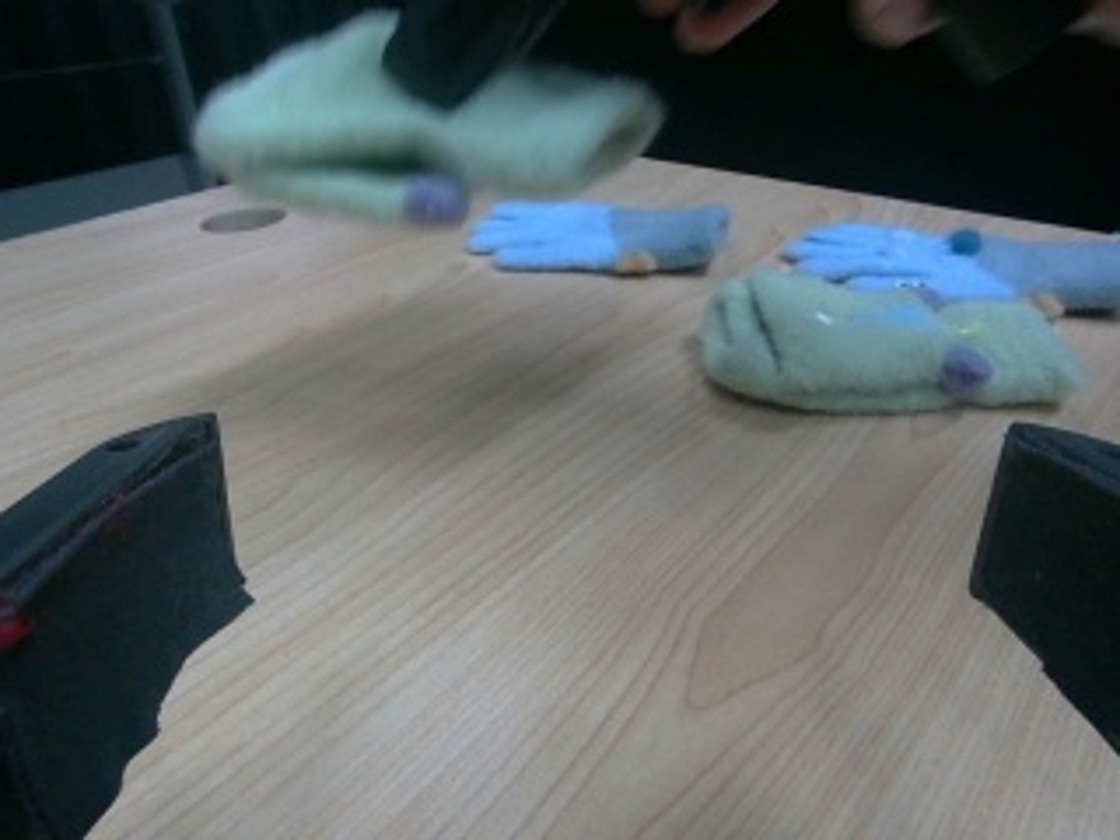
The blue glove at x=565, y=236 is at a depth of 37.9 cm.
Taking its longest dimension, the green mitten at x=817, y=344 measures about 12.2 cm.
